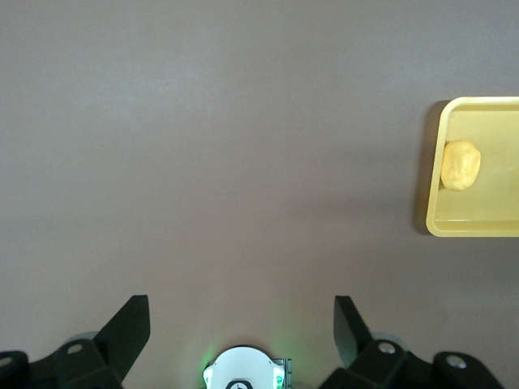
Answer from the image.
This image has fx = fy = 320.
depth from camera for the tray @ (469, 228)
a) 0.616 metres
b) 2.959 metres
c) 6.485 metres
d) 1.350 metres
a
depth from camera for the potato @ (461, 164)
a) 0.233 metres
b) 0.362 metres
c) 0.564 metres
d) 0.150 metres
c
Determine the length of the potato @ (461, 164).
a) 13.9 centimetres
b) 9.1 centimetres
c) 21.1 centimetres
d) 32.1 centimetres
b
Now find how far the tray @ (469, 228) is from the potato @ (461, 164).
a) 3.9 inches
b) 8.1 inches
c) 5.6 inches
c
